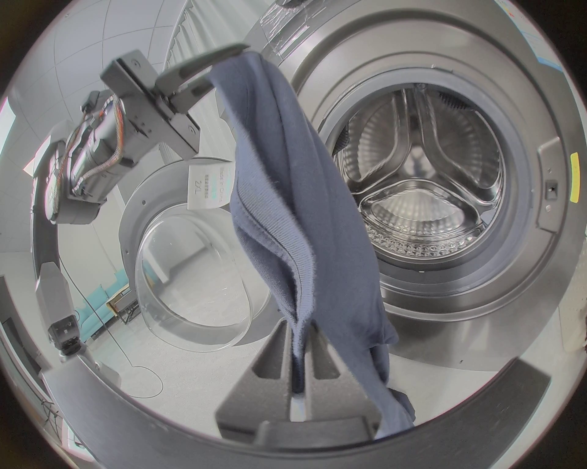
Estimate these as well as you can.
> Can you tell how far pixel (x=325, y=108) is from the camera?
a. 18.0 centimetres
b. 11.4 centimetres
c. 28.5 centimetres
a. 18.0 centimetres
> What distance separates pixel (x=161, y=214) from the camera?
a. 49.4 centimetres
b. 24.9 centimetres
b. 24.9 centimetres
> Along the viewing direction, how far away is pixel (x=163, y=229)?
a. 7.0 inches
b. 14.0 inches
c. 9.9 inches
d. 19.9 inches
c. 9.9 inches
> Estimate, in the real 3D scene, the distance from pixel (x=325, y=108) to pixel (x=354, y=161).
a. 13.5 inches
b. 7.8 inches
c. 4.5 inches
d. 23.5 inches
a. 13.5 inches
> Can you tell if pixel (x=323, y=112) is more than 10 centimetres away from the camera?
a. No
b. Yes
b. Yes
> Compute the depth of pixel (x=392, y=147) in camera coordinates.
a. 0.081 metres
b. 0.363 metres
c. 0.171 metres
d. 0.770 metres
b. 0.363 metres
